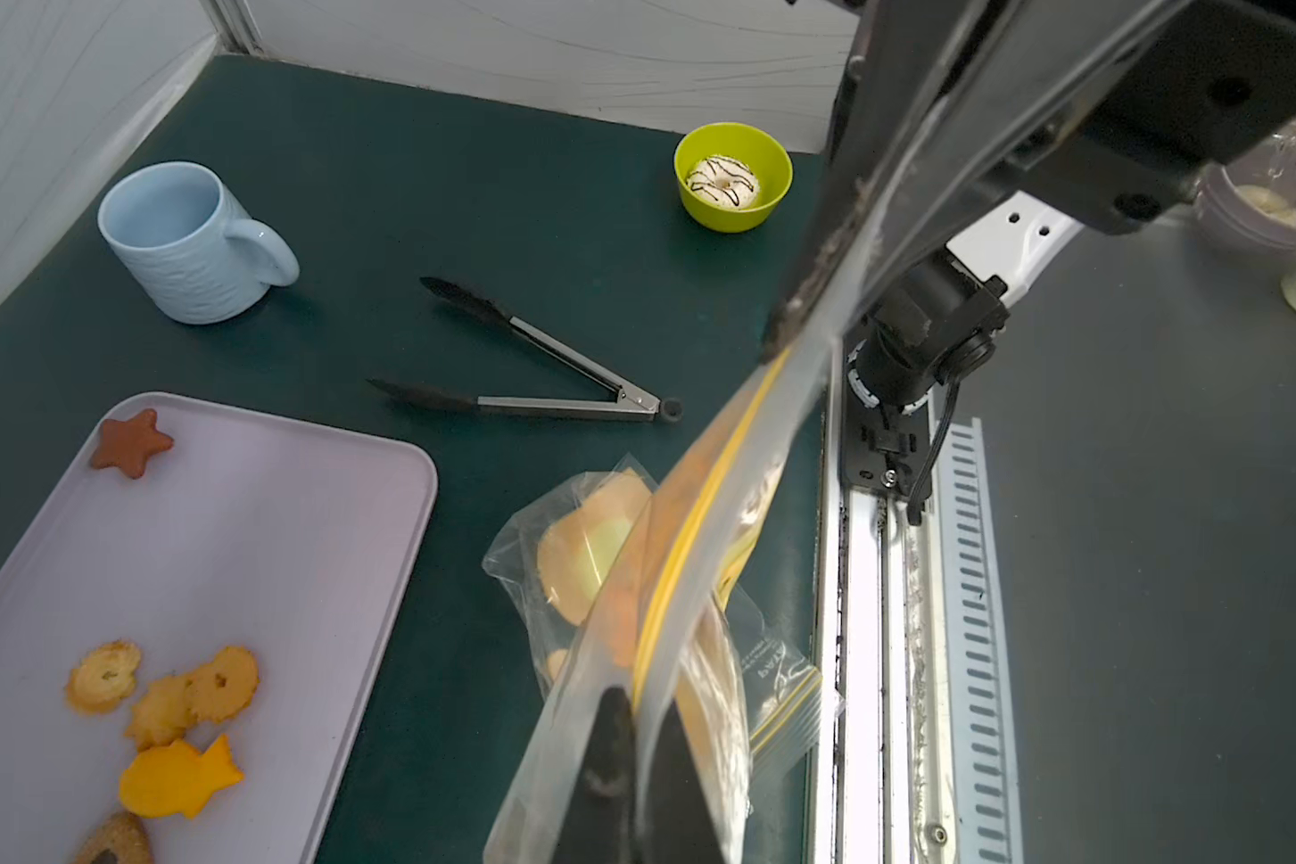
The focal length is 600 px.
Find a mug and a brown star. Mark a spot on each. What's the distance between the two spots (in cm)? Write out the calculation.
Mug: at (199, 254), depth ≈ 46.7 cm
Brown star: at (127, 443), depth ≈ 44.8 cm
Offset in the image plane ≈ 14.2 cm
Depth offset = 46.7 - 44.8 = 1.9 cm
Straight-line distance = √(offset in the image plane² + depth offset²) = √(14.2² + 1.9²) = 14.3 cm
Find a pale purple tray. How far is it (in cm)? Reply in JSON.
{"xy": [252, 547], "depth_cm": 43.0}
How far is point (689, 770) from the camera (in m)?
0.075
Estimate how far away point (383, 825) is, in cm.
36.0
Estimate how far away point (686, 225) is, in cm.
59.1
